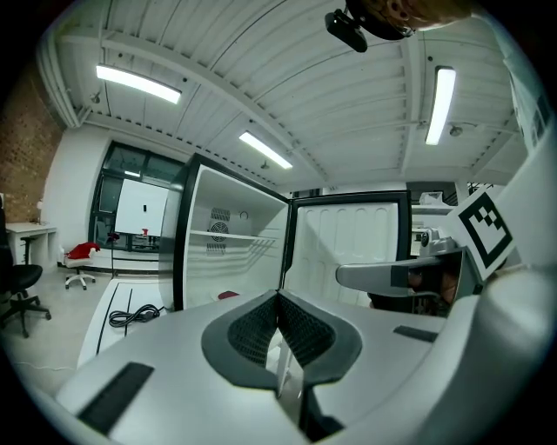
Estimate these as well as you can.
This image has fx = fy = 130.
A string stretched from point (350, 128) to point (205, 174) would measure 2374 mm.
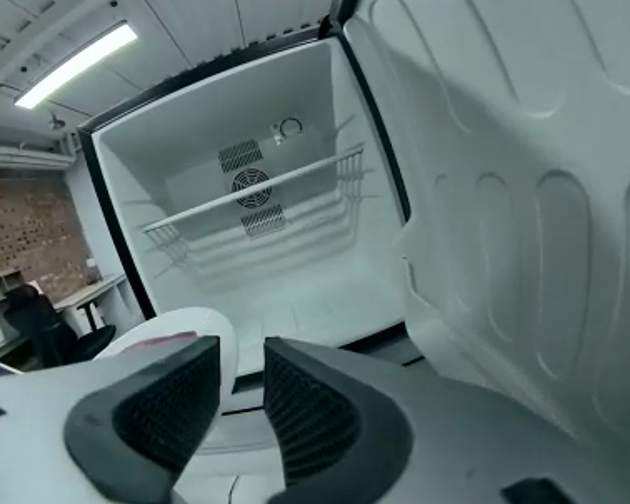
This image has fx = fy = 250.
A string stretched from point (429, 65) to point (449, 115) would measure 43 mm.
